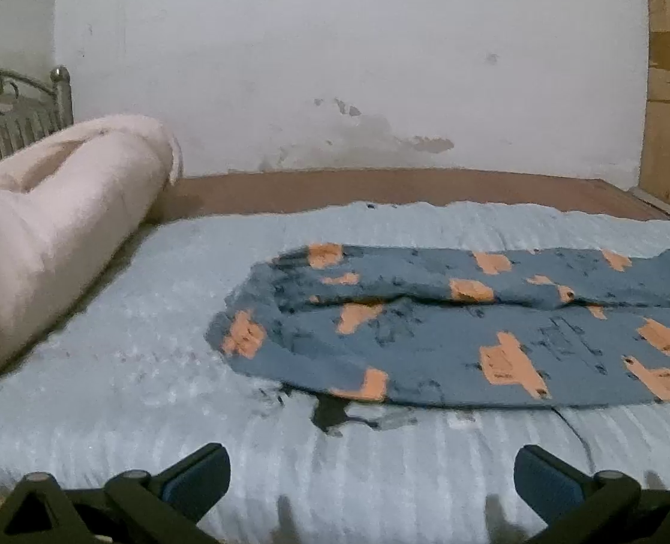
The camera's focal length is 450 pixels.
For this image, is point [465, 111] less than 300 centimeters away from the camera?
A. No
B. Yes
B
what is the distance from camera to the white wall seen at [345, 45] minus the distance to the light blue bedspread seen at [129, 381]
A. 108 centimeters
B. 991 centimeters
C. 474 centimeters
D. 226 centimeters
A
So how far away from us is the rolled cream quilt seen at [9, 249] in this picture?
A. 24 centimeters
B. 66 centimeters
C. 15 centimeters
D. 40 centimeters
D
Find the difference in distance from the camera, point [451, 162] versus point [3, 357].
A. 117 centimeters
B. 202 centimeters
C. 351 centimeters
A
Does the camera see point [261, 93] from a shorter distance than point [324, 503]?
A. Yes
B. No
B
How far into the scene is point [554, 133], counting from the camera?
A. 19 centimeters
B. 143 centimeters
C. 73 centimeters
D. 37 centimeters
B
